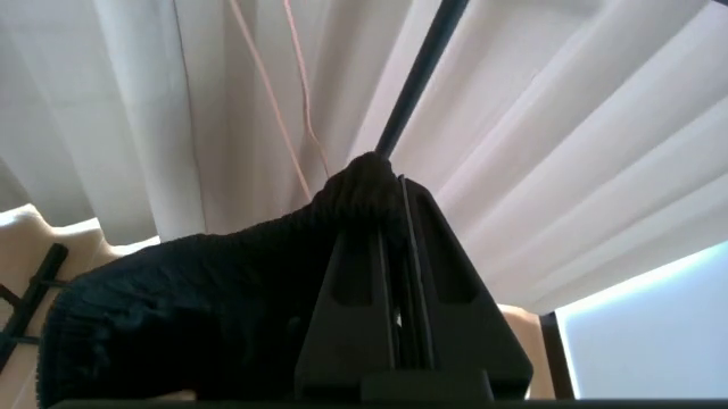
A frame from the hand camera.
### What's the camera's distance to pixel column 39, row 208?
Depth: 1.114 metres.

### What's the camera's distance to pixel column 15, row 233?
Depth: 1.160 metres.

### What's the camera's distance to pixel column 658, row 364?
Depth: 1.082 metres.

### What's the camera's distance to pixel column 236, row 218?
Depth: 1.150 metres.

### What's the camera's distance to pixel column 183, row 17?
Depth: 0.606 metres.

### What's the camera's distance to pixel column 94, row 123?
Depth: 0.794 metres.

